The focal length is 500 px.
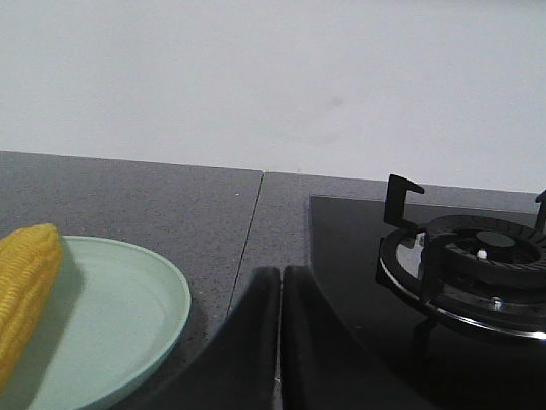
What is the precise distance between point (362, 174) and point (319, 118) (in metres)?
0.095

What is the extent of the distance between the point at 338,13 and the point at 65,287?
17.47 inches

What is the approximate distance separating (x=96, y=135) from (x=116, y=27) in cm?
14.4

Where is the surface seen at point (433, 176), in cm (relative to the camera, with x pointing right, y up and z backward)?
(21.3, 3.7, -66.6)

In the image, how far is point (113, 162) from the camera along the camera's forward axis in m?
0.664

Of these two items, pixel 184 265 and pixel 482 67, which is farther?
pixel 482 67

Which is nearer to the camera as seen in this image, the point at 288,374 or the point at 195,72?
the point at 288,374

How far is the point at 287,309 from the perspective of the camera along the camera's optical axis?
0.096 metres

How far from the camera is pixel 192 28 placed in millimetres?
620

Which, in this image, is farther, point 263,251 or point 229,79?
point 229,79

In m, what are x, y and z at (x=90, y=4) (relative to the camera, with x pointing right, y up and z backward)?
(-0.226, 0.248, -0.618)

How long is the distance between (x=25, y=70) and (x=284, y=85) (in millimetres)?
332

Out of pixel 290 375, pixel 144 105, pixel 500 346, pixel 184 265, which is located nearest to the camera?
pixel 290 375

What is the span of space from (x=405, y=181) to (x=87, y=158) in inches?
16.90

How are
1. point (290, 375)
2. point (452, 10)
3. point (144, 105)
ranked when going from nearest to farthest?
point (290, 375)
point (452, 10)
point (144, 105)

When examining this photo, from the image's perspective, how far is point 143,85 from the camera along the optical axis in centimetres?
64.8

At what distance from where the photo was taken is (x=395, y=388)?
0.071 metres

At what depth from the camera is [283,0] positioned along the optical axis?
0.602 metres

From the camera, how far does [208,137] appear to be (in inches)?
26.26

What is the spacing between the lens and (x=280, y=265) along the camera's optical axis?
418mm

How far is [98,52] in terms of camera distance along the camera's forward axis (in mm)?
637

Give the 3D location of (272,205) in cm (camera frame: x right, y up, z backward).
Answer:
(-0.1, -0.1, -54.4)

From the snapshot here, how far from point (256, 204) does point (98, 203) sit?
161 mm
